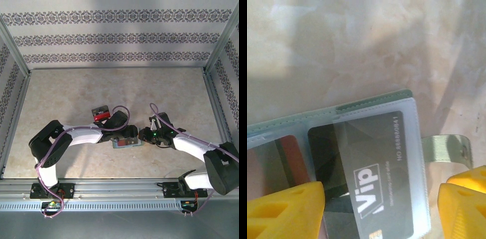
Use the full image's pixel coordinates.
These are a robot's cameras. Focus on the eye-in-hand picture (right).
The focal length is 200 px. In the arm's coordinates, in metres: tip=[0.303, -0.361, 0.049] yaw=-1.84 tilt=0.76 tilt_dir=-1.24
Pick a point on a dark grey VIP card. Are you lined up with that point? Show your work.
Dark grey VIP card: at (373, 169)
Going straight down, the gripper lands at: (361, 181)
Error right in the picture ≈ 0.008 m
Error up in the picture ≈ 0.005 m
Picture right, in the arm's axes = (cos(yaw), sin(yaw)) = (cos(-1.84), sin(-1.84)) = (-0.266, -0.964)
Picture up, in the arm's axes = (-sin(yaw), cos(yaw)) = (0.964, -0.266)
Move = error right * picture right + error up * picture up = 0.008 * (-0.266, -0.964) + 0.005 * (0.964, -0.266) = (0.003, -0.009) m
New position = tip + move = (0.303, -0.361) + (0.003, -0.009) = (0.306, -0.370) m
Length of the move = sqrt(0.003^2 + (-0.009)^2) = 0.009 m
Lined up (within 0.02 m)? 0.009 < 0.02, so yes
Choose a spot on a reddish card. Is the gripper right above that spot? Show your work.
Reddish card: at (291, 159)
Going straight down, the gripper lands at: (361, 181)
Error right in the picture ≈ -0.034 m
Error up in the picture ≈ 0.015 m
Picture right, in the arm's axes = (cos(yaw), sin(yaw)) = (cos(-1.84), sin(-1.84)) = (-0.266, -0.964)
Picture up, in the arm's axes = (-sin(yaw), cos(yaw)) = (0.964, -0.266)
Move = error right * picture right + error up * picture up = -0.034 * (-0.266, -0.964) + 0.015 * (0.964, -0.266) = (0.024, 0.029) m
New position = tip + move = (0.303, -0.361) + (0.024, 0.029) = (0.327, -0.332) m
Length of the move = sqrt(0.024^2 + 0.029^2) = 0.038 m
Lined up (within 0.02 m)? 0.038 >= 0.02, so no
